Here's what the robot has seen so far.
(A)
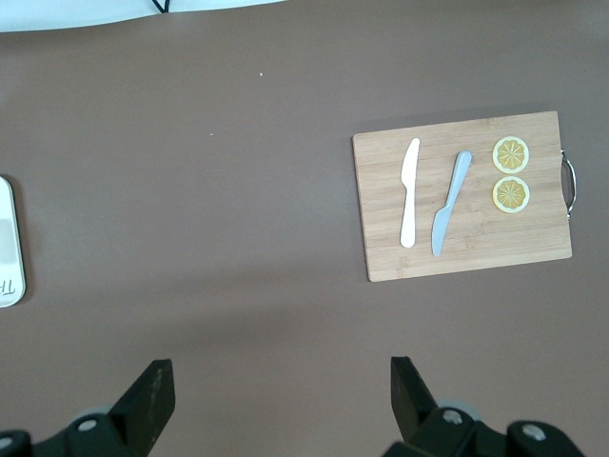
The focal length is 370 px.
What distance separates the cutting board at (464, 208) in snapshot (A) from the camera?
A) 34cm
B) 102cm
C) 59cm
C
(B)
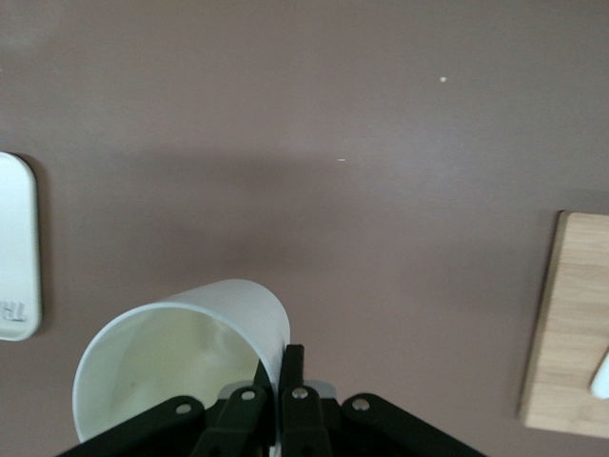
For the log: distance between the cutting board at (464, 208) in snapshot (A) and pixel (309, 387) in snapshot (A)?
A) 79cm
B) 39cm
B
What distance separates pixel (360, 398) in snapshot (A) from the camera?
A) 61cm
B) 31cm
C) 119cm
A
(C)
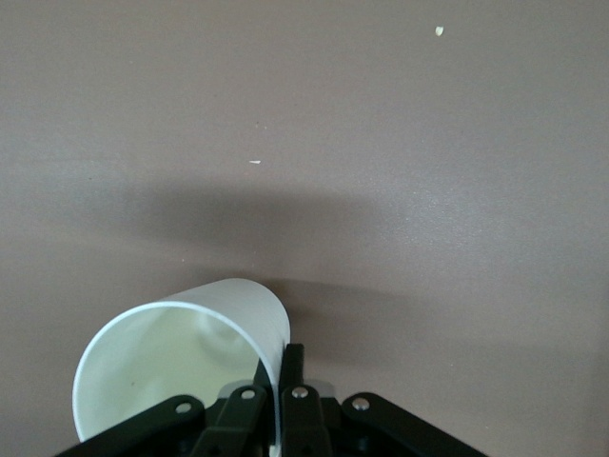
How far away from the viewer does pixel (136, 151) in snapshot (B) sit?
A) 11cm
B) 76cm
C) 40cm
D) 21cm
C
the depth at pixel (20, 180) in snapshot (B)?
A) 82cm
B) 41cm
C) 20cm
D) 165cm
B
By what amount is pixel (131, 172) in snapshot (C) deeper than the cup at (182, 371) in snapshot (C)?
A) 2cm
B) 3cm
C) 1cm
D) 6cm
B
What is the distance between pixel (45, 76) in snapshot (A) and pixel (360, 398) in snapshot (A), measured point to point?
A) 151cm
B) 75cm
B
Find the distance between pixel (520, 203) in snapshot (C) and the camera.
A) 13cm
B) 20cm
B
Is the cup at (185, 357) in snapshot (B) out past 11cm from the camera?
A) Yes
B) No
A
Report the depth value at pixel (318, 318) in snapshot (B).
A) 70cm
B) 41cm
B
